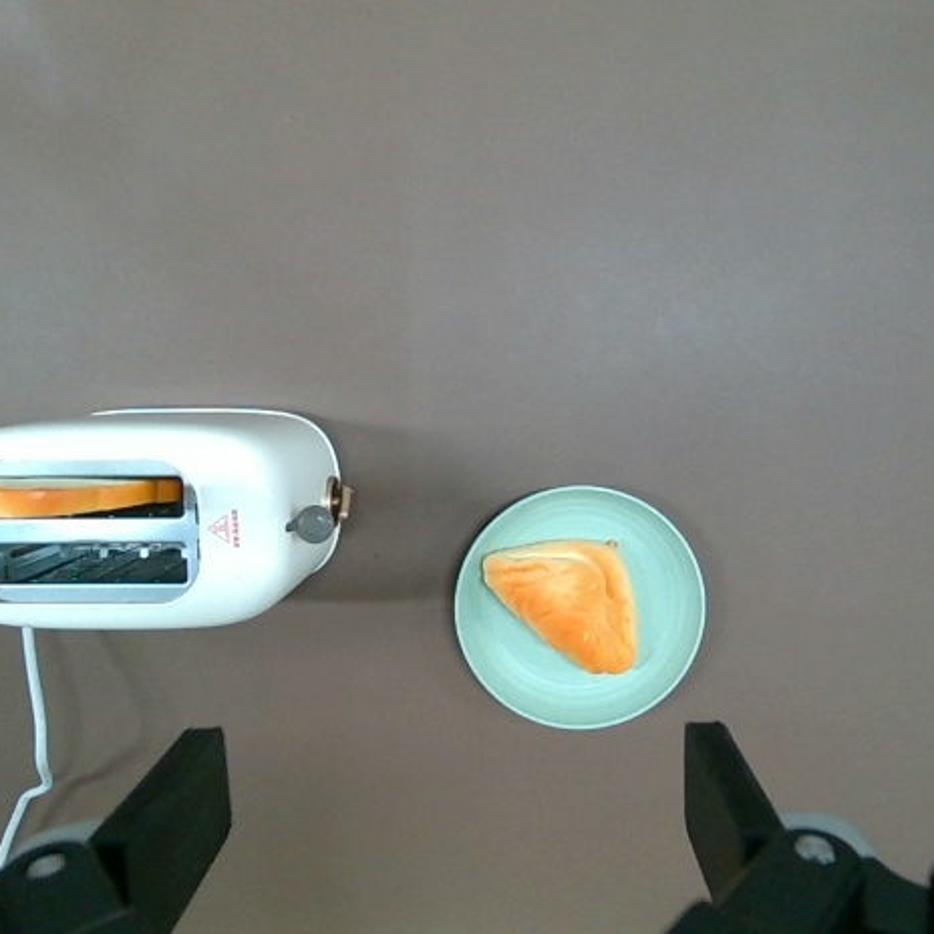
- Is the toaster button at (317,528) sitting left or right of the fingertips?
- left
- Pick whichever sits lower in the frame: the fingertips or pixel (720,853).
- pixel (720,853)
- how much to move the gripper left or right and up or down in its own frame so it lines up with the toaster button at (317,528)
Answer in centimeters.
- left 11.6 cm; down 3.9 cm
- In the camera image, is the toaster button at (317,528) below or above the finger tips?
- above
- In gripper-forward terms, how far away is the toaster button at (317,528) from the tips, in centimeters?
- 33.7 cm
